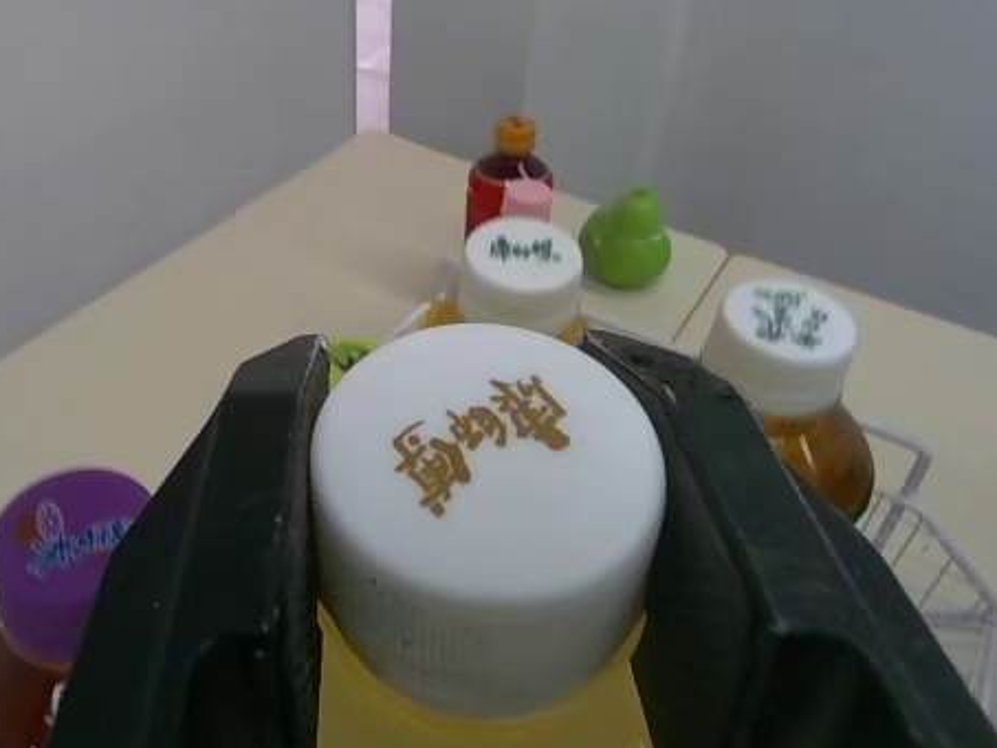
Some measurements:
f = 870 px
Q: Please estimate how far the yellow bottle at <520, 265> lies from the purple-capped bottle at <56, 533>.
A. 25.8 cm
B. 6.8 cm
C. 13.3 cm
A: C
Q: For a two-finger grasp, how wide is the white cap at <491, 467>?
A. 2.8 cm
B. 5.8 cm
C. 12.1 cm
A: A
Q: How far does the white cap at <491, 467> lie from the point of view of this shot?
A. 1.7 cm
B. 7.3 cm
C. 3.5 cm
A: B
